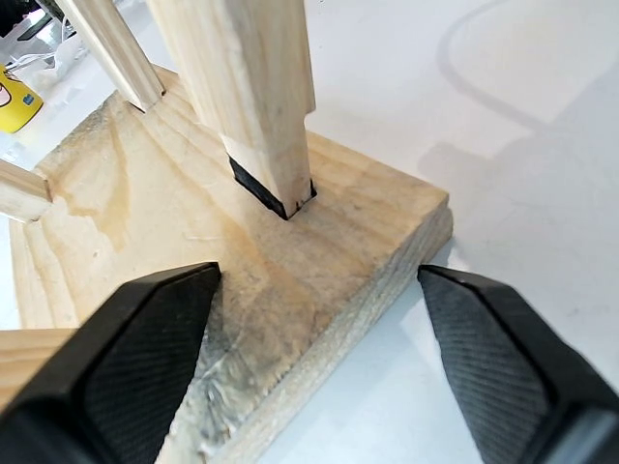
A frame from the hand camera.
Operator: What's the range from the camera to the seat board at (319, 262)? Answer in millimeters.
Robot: about 91 mm
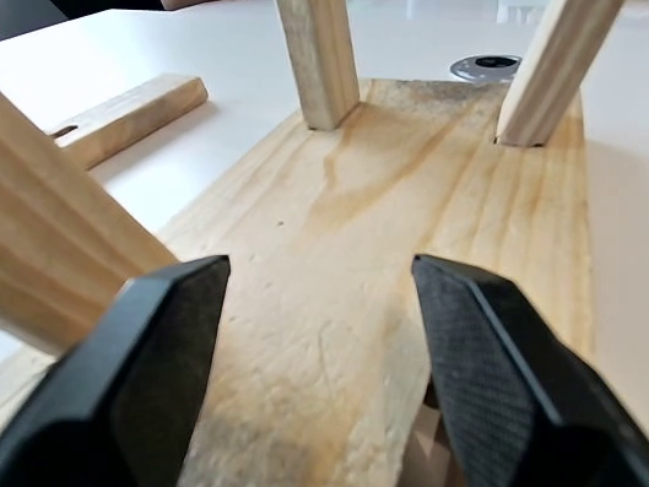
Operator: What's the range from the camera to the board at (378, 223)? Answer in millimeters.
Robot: about 146 mm
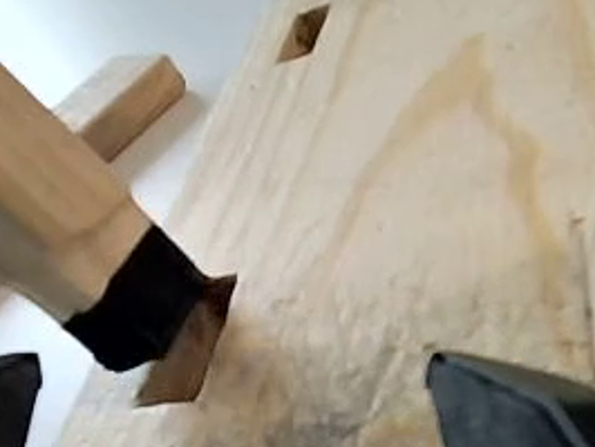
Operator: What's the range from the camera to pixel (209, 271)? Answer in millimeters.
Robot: about 157 mm
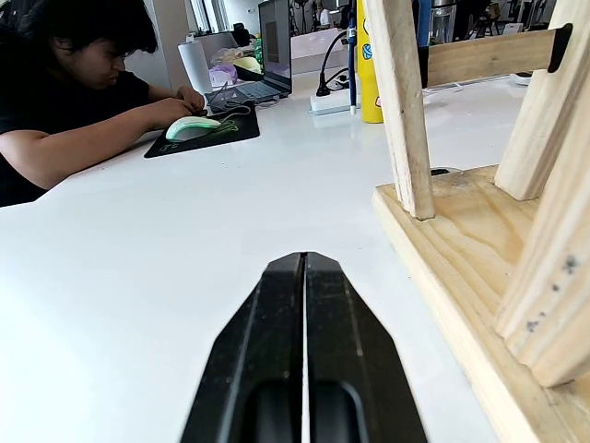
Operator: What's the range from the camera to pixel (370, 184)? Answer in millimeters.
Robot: about 345 mm
